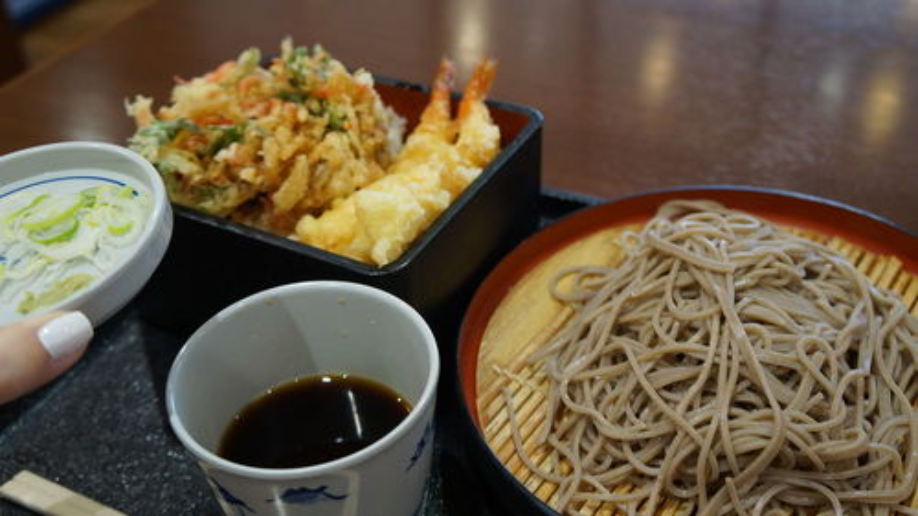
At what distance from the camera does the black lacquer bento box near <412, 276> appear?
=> 438 millimeters
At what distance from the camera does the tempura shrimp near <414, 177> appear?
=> 477 millimeters
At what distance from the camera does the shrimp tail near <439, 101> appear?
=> 520 millimeters
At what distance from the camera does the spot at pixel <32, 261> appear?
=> 390 millimeters
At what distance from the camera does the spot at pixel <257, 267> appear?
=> 457 millimeters
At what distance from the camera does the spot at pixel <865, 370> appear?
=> 444 millimeters
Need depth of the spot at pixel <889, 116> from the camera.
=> 605 millimeters
